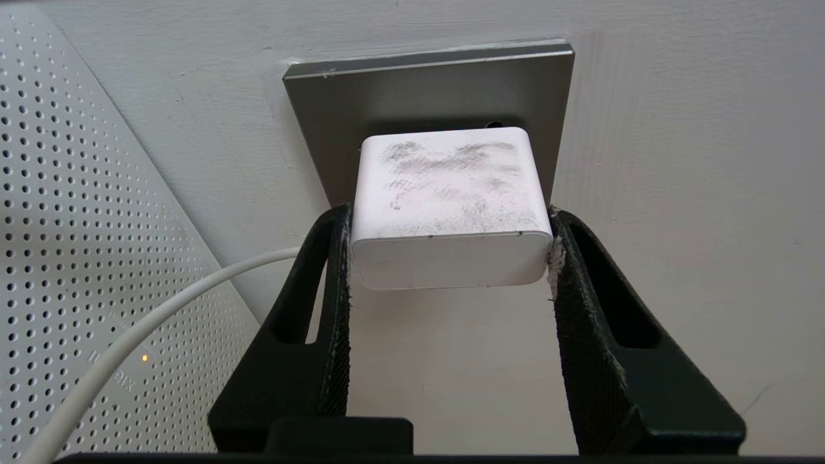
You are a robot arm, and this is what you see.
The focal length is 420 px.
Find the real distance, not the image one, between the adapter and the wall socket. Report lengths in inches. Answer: 1.5
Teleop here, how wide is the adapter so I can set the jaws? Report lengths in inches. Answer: 2.2
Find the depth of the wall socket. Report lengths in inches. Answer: 5.0
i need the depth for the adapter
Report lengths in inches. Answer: 4.7
